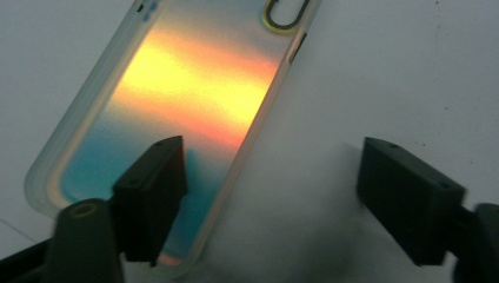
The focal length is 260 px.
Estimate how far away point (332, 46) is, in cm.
11.3
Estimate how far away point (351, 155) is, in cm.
10.5
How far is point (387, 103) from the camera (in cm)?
10.8
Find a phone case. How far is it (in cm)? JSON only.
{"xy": [186, 78], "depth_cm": 11.3}
